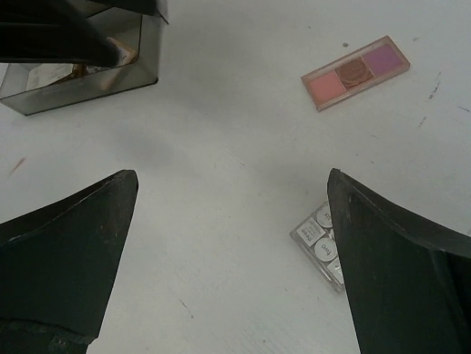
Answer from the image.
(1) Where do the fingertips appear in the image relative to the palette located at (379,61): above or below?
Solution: below
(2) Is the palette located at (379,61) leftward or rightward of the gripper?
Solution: right
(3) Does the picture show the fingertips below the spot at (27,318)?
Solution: no
